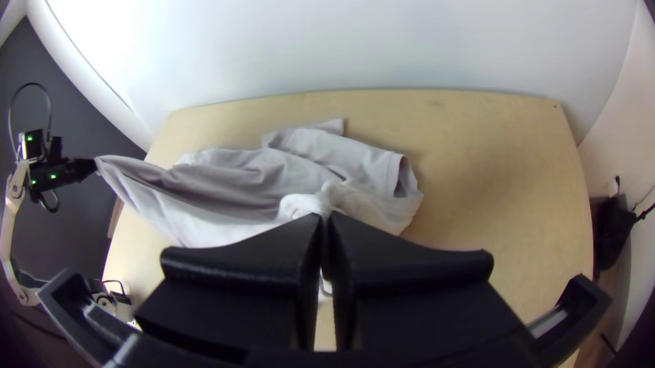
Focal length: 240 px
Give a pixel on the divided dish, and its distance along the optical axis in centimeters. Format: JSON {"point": null, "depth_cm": null}
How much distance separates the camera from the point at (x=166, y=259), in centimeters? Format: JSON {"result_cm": 3.6}
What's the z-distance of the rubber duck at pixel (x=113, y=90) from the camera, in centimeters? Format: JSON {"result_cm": null}
